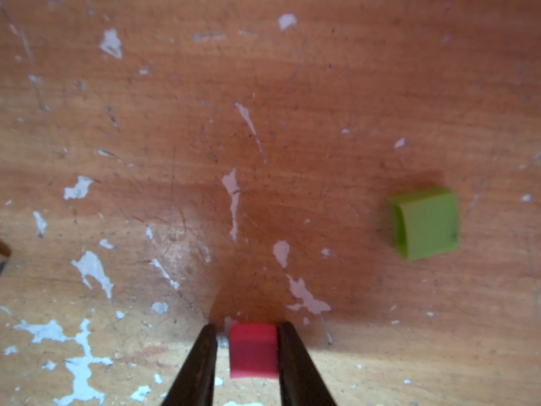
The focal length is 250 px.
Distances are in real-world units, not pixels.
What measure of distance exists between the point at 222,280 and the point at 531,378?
12.7 centimetres

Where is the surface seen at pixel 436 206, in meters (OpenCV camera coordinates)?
(0.049, 0.001, 0.078)

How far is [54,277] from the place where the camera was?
0.088m

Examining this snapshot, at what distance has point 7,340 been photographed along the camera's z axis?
9.5 centimetres

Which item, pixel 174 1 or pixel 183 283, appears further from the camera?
pixel 183 283

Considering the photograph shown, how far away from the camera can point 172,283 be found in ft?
0.298

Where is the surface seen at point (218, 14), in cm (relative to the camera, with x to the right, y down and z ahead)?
(-1.5, -4.9, 6.7)

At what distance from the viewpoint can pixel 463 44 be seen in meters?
0.073

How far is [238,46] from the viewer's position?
69 millimetres

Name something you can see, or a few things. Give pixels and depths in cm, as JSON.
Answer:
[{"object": "red cap", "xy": [254, 350], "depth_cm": 9.2}, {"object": "green cap", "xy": [426, 224], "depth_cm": 7.9}]

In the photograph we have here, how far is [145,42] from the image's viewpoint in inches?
2.66

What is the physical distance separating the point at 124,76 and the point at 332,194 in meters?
0.073

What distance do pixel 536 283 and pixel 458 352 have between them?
1.38 inches

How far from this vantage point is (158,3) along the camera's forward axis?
65mm

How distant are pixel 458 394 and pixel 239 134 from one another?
0.430ft

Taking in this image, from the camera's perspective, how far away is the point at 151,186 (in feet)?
0.262
